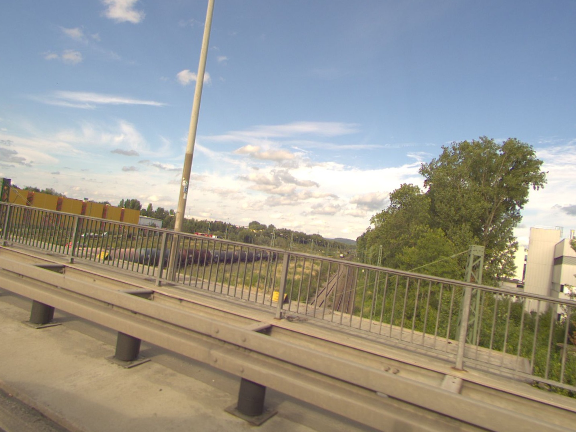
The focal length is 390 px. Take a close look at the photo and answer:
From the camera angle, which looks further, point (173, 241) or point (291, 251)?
point (173, 241)

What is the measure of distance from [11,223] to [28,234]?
0.66m

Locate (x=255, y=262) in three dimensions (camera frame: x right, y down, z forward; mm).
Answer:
(-510, 699, 6103)

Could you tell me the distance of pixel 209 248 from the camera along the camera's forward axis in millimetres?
6533

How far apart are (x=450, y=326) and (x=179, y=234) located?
18712 millimetres

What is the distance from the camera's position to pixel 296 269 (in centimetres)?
570

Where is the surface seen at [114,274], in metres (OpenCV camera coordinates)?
(-3.36, 1.09, 7.61)

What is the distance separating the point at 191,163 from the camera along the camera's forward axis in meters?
7.39

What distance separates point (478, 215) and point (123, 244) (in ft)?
267

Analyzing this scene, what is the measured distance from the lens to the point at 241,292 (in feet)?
173

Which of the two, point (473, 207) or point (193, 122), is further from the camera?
point (473, 207)

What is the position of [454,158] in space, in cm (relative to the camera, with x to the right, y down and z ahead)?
(3340, -1116, 8007)

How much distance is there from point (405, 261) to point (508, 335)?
50.4m

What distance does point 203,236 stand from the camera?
657 centimetres

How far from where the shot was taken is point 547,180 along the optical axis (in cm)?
8045

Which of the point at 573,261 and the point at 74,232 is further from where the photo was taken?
the point at 573,261

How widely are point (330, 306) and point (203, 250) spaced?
204ft

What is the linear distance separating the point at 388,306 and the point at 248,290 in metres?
23.9

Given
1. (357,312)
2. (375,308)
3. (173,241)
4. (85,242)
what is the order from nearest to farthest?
(173,241) → (85,242) → (357,312) → (375,308)

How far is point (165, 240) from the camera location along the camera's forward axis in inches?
275

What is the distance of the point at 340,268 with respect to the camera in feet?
17.9

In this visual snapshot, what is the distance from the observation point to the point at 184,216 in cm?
737

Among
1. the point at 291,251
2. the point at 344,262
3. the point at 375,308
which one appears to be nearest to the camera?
the point at 344,262
